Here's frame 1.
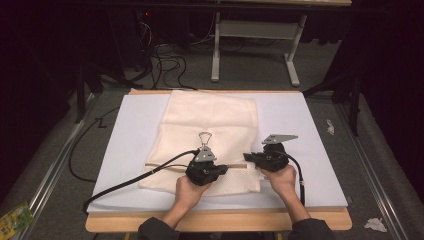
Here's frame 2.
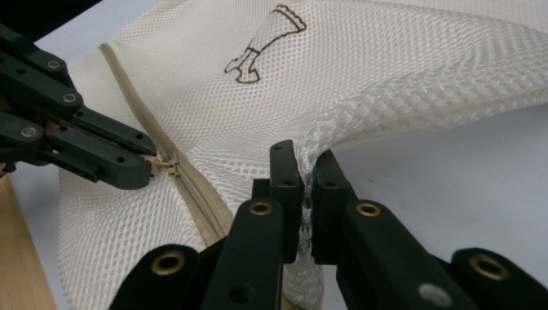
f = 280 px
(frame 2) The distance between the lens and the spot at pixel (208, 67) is 26 cm.
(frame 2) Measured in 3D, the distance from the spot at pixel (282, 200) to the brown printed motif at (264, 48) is 18 cm.
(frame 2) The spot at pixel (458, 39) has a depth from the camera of 17 cm.
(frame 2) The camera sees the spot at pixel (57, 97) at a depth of 14 cm.
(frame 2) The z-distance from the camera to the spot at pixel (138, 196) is 17 cm.
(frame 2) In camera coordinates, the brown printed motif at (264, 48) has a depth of 23 cm.
